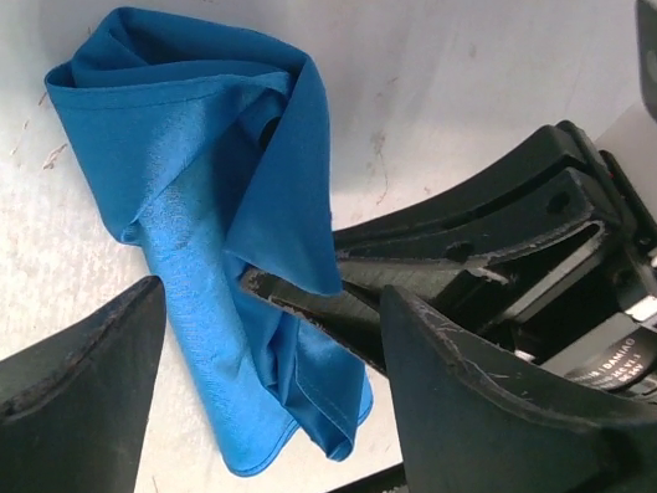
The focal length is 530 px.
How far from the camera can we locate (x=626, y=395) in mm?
197

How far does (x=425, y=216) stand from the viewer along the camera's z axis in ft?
0.645

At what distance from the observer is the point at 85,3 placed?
0.160 m

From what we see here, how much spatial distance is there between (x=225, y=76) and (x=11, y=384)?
4.22 inches

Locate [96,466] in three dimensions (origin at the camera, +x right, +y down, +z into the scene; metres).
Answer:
(-0.041, 0.039, 0.091)

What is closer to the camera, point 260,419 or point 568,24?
point 260,419

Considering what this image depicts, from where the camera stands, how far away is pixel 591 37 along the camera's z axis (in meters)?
0.345

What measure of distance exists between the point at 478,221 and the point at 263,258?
2.85 inches

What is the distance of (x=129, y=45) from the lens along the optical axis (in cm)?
16.6

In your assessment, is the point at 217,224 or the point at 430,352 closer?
the point at 430,352

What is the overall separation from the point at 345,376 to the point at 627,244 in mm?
171

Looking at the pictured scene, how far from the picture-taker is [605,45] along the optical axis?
0.358 m

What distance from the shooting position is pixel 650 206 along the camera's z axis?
0.562 feet

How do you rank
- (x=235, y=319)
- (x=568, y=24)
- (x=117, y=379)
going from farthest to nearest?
(x=568, y=24) → (x=235, y=319) → (x=117, y=379)

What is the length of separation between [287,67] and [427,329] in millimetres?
96

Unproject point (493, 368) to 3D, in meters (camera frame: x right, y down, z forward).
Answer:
(0.026, 0.020, 0.090)

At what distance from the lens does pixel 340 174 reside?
0.865 feet

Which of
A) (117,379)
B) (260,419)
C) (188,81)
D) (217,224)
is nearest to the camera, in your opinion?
(117,379)

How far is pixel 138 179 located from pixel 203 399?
0.135m

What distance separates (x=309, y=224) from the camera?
0.166 metres

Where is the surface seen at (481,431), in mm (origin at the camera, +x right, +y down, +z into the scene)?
(22, 27, 81)

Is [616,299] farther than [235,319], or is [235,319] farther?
[235,319]

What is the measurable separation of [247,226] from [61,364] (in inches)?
3.92
